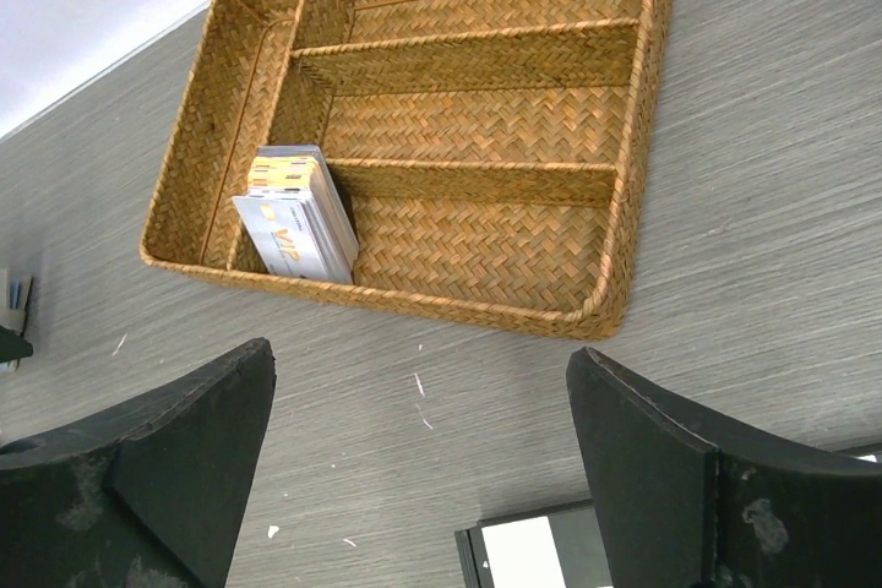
fingertips to the basket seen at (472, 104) (inches) ... 11
